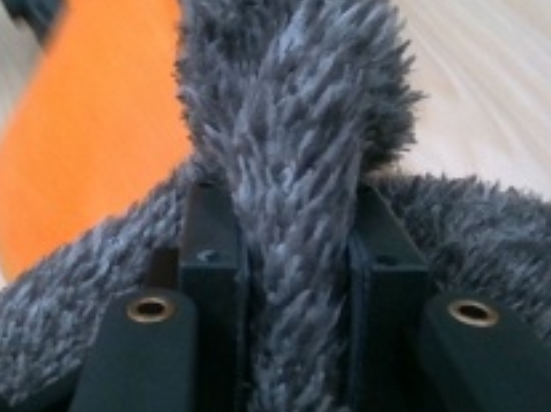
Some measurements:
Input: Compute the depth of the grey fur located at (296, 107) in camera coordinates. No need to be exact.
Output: The z-distance from the camera to the grey fur located at (296, 107) is 8 centimeters.
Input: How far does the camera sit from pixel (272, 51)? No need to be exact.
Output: Pixel (272, 51) has a depth from the camera of 8 centimeters.
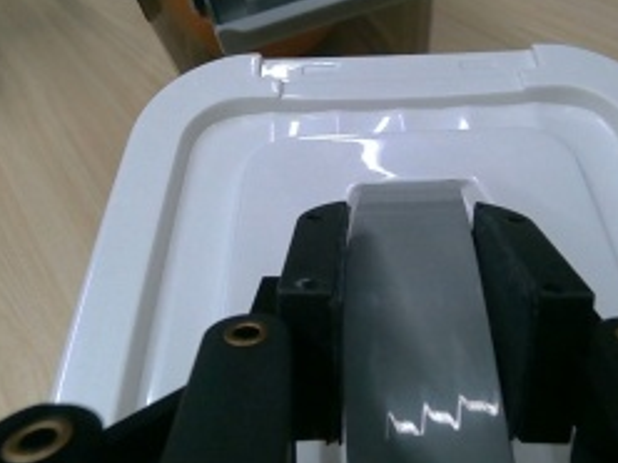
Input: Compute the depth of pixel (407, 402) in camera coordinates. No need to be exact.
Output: The z-distance from the camera to pixel (407, 402) is 8 centimeters.
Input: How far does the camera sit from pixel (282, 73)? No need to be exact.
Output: Pixel (282, 73) has a depth from the camera of 18 centimeters.
